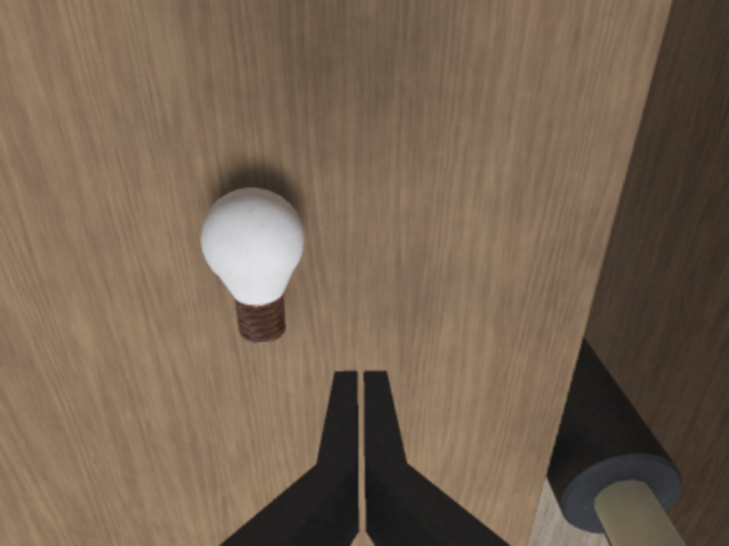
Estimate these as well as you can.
If the end effector wanted to touch the spot at pixel column 30, row 538, how should it shift along each of its own axes, in centimeters?

left 25.7 centimeters / down 29.0 centimeters / forward 17.9 centimeters

how far should the hand go to the side and up or down to be in front of the spot at pixel column 282, row 41
[centimeters]

left 3.4 centimeters / up 6.2 centimeters

How far would the fingers have to move in a straight line to touch the bulb @ column 254, row 256, in centimeters?

13.7 centimeters

